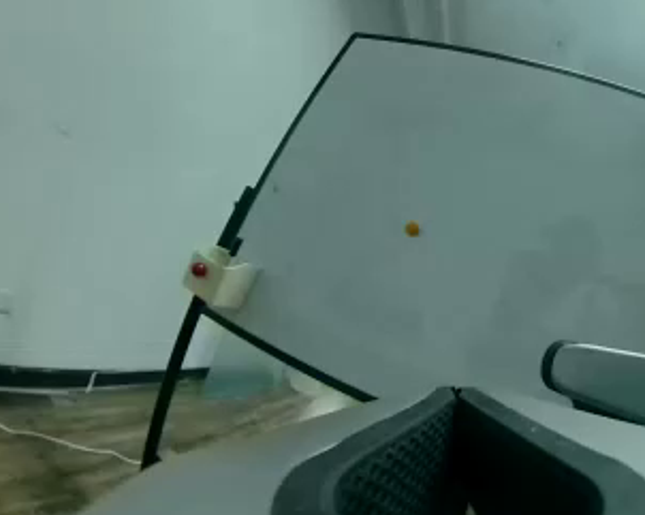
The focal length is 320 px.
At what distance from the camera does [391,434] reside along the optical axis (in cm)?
8.0

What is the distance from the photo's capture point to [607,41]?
5.796 ft

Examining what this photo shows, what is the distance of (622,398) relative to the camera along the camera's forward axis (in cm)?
8.6

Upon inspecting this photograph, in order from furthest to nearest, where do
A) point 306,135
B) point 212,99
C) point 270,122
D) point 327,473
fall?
point 270,122 > point 212,99 > point 306,135 > point 327,473

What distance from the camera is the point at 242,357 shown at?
280.2 cm

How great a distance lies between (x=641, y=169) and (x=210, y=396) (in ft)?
9.799

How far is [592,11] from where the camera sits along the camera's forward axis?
1647 mm

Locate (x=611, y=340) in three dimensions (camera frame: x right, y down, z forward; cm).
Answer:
(58.4, 19.7, 48.3)

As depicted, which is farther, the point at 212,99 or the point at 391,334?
the point at 212,99

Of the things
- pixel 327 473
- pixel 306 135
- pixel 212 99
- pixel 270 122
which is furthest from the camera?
pixel 270 122

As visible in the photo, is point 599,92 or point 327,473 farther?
point 599,92

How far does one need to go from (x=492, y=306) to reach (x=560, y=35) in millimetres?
3184

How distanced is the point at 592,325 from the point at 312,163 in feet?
2.690

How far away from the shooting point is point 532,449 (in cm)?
6.0

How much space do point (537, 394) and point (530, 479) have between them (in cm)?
64.8

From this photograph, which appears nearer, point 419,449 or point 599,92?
point 419,449

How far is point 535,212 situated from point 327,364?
599 millimetres

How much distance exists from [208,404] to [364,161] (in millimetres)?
2385

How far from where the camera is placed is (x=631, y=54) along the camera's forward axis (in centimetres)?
169.2

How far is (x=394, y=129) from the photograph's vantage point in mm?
825

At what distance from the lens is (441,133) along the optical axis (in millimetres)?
764

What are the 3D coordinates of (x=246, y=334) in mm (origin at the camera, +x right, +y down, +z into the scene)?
(-195, 192, 858)

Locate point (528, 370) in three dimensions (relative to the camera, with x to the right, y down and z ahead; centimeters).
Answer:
(40.5, 24.9, 55.4)
